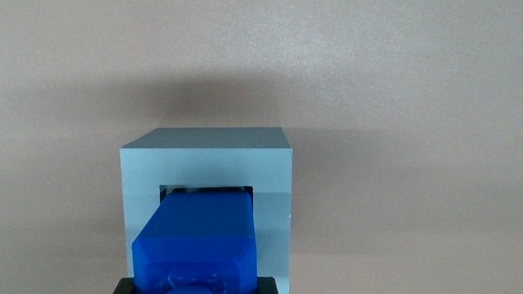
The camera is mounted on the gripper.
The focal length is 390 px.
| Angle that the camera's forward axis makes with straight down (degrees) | 10 |
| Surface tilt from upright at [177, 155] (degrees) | 85 |
